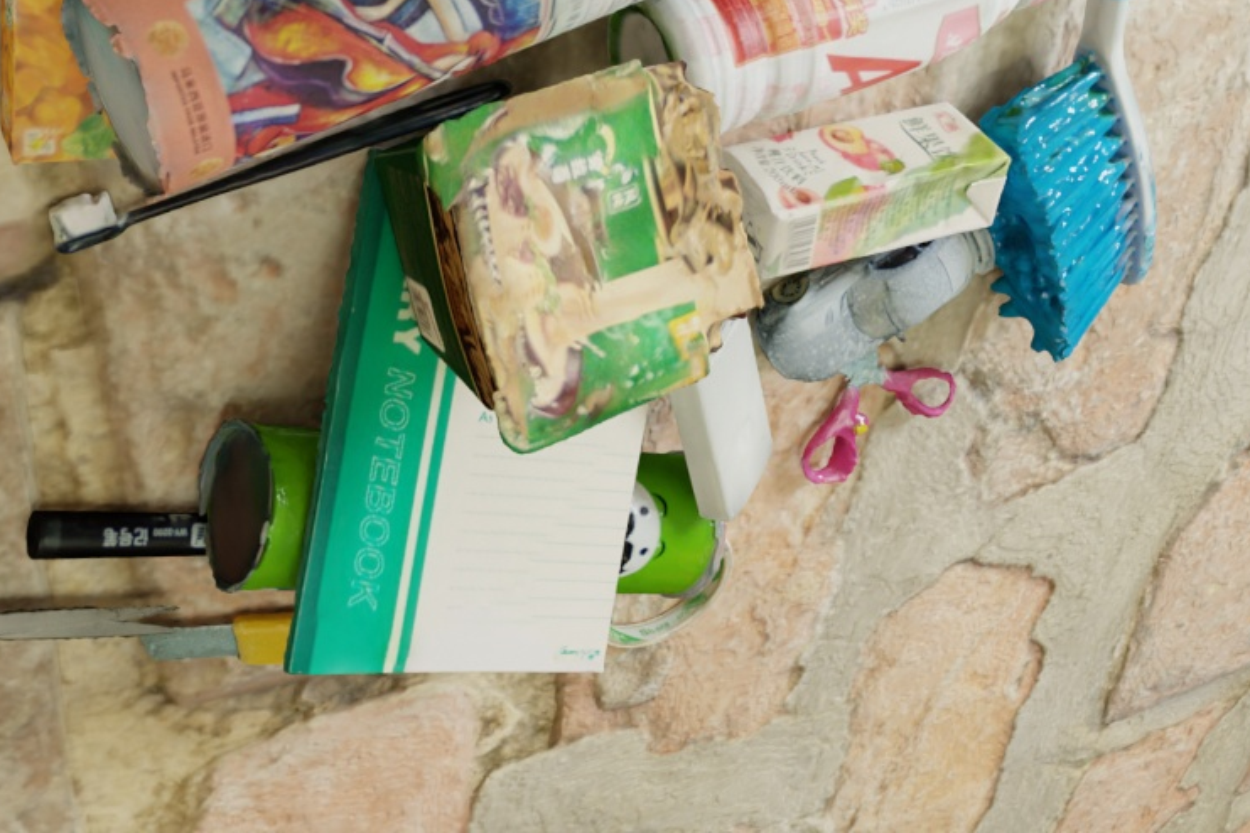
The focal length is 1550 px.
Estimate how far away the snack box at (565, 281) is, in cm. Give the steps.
Edge pixels: (411, 306), (742, 209)
Actual size across the line of sight ≈ 12.7 cm
Size in pixels = √((742 - 411)² + (306 - 209)²) = 345 px
Depth = focal length · actual size / size in pixels = 1550 · 12.7 / 345 = 57.1 cm
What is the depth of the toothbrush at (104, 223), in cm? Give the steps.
Edge pixels: (51, 232), (506, 80)
Actual size across the line of sight ≈ 17.9 cm
Size in pixels = √((506 - 51)² + (232 - 80)²) = 480 px
Depth = focal length · actual size / size in pixels = 1550 · 17.9 / 480 = 57.8 cm
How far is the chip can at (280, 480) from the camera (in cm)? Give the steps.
Edge pixels: (200, 509), (718, 526)
Actual size across the line of sight ≈ 23.0 cm
Size in pixels = √((718 - 200)² + (526 - 509)²) = 518 px
Depth = focal length · actual size / size in pixels = 1550 · 23.0 / 518 = 68.8 cm
